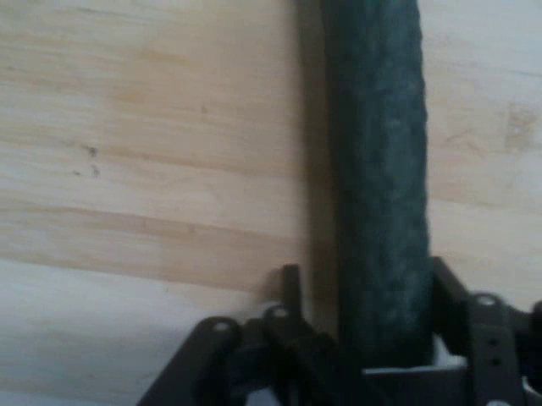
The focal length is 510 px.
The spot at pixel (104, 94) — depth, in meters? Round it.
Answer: Roughly 0.20 meters.
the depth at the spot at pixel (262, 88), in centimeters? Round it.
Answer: I'd say 20 centimeters.
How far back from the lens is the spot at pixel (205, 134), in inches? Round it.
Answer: Its depth is about 8 inches.
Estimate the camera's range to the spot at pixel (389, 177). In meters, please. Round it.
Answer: Estimated at 0.16 meters.
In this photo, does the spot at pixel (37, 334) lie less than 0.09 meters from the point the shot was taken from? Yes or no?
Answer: no
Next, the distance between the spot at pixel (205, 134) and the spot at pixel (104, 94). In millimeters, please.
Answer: My estimate is 42 millimeters.
